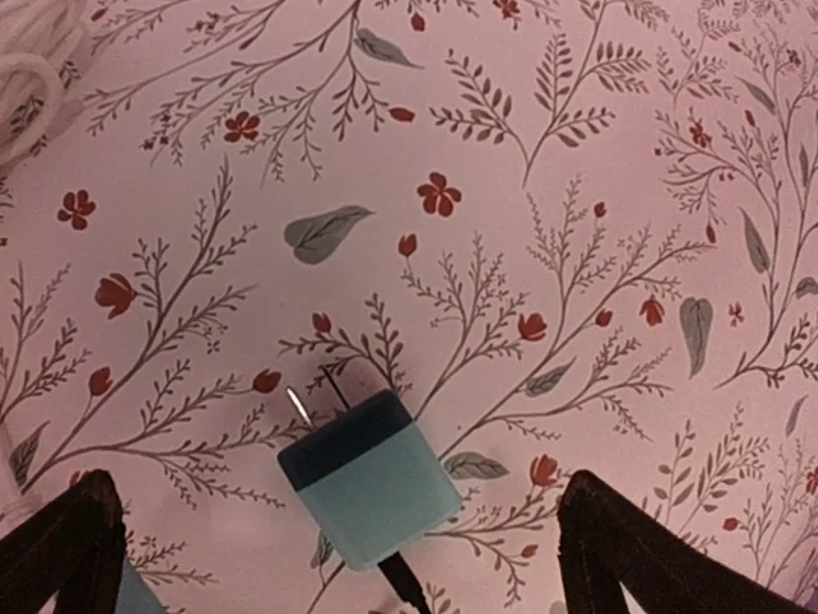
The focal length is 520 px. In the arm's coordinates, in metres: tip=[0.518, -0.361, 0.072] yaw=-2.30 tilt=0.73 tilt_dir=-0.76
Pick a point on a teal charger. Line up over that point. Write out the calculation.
Teal charger: pixel (365, 473)
Spot straight below the gripper: (336, 473)
Offset right in the image ~ 0.009 m
Offset up in the image ~ 0.000 m
Image right, in the arm's axes = (cos(yaw), sin(yaw)) = (cos(-2.30), sin(-2.30)) = (-0.666, -0.746)
Image up, in the arm's axes = (-sin(yaw), cos(yaw)) = (0.746, -0.666)
Move = offset right * image right + offset up * image up = 0.009 * (-0.666, -0.746) + 0.000 * (0.746, -0.666) = (-0.006, -0.007) m
Goal = tip + move = (0.518, -0.361) + (-0.006, -0.007) = (0.512, -0.368) m
Distance to move = sqrt((-0.006)**2 + (-0.007)**2) = 0.009 m
Lined up already (within 0.02 m)? 0.009 < 0.02, so yes
